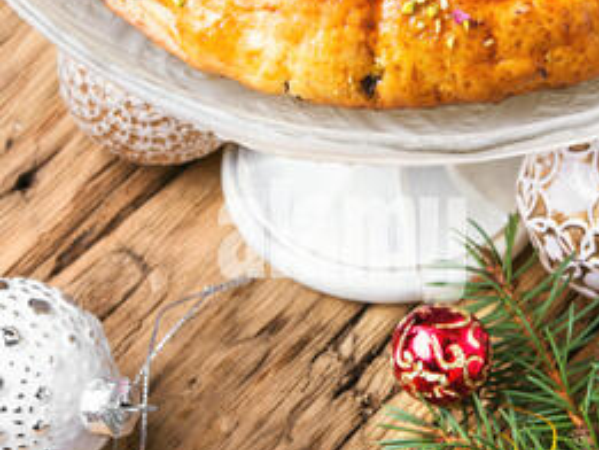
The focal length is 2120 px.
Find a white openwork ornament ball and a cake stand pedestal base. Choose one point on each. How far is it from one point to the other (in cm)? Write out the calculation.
White openwork ornament ball: pixel (129, 120), depth ~ 72.1 cm
Cake stand pedestal base: pixel (366, 221), depth ~ 75.0 cm
Difference in the image plane ~ 8.8 cm
Depth difference = 75.0 - 72.1 = 2.9 cm
Distance = sqrt(difference in the image plane**2 + depth difference**2) = sqrt(8.8**2 + 2.9**2) = 9.3 cm
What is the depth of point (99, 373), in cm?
66.5
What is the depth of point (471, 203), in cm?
75.6
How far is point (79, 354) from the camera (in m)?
0.658
